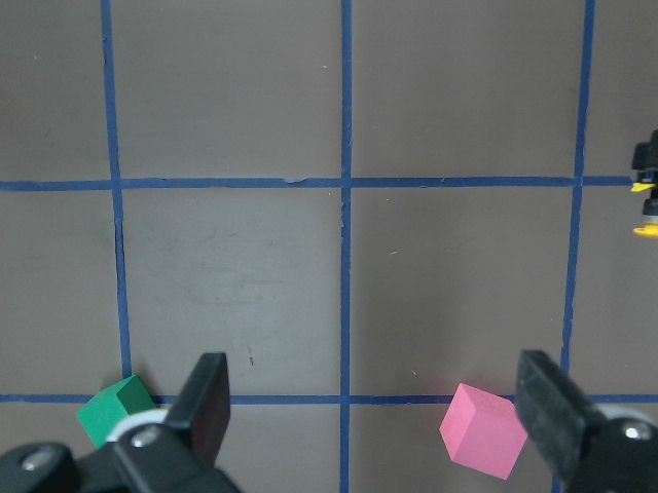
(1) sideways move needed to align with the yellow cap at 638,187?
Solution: Approximately 206 millimetres to the right.
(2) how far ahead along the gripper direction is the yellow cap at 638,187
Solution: Around 212 millimetres to go.
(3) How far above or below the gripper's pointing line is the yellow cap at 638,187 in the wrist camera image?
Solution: Around 40 millimetres up, I think.
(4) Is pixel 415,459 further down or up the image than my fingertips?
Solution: Pixel 415,459 is further down in the image.
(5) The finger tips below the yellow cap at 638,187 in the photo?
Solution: Yes.
